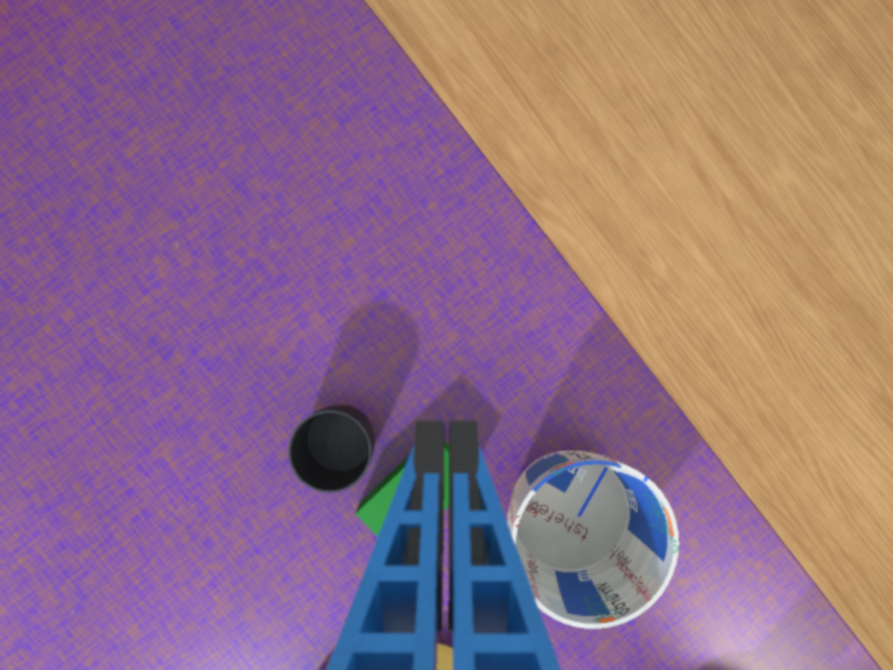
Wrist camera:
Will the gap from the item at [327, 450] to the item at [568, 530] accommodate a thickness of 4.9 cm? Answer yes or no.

yes

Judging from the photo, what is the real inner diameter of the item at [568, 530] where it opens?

10.0 cm

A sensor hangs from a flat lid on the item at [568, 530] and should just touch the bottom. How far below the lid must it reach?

6.9 cm

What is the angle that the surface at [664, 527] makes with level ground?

87°

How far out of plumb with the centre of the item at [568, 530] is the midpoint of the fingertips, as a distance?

14.7 cm

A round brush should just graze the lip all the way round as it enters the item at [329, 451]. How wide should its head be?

5.1 cm

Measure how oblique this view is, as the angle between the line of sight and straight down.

2°

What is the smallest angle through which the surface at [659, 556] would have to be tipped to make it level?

86°

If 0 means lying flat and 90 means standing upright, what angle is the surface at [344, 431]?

0°

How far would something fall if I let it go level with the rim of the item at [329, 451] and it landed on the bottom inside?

4.8 cm

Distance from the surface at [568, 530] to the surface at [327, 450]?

18.6 cm

